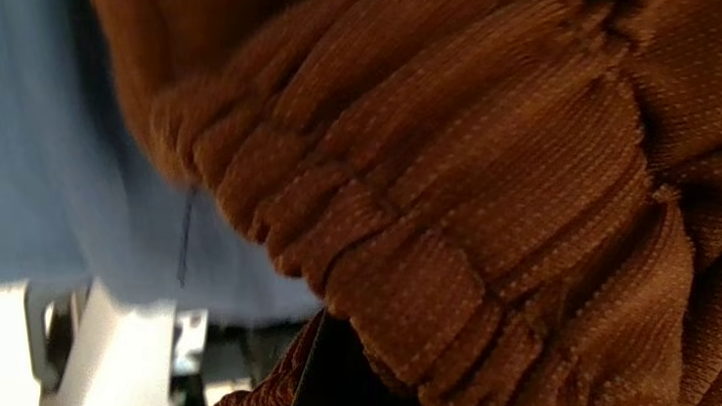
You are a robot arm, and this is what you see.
What distance separates the surface at (178, 285) from the camera? Roughly is fine. -> It's roughly 7 in from the lens.
What's the depth to the surface at (173, 218)? Roughly is fine. -> I'd estimate 6 in.
Is the distance from the camera to the surface at (24, 184) smaller than the distance from the camera to the surface at (82, 87)? Answer yes or no. -> no
Depth estimate for the surface at (104, 349), please. Roughly is fine. -> It's about 26 in away.
